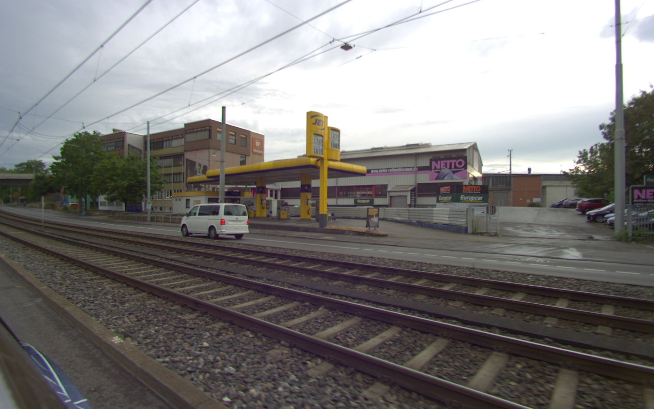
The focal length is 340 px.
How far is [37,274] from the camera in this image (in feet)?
25.8

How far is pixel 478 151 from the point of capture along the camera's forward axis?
54909 mm

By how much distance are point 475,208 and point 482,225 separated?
3.53ft

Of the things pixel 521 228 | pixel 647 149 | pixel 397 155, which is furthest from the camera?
pixel 397 155

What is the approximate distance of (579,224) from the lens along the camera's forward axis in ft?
96.5

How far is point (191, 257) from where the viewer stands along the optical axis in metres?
11.5

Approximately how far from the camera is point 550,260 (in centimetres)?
1240

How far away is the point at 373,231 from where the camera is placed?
2184 cm

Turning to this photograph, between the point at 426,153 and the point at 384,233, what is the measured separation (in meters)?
29.9

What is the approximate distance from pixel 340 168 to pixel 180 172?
46.1 m

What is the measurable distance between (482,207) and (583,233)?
29.6ft

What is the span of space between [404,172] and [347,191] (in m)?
9.68

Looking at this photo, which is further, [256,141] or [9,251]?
[256,141]

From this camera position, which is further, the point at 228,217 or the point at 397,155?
the point at 397,155

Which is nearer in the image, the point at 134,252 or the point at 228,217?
the point at 134,252

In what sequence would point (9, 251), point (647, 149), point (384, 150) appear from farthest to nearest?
point (384, 150), point (647, 149), point (9, 251)

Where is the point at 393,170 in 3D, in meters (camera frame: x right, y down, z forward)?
(10.81, -4.72, 51.23)

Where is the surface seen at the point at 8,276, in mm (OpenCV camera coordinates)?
(-7122, 1622, 7715)

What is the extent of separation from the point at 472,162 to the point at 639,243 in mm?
34470

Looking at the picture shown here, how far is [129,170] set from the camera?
4565 cm

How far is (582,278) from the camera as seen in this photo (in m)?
8.02

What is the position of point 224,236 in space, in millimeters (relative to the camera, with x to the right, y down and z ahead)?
(-4995, 1641, 17524)

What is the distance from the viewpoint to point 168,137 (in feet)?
223
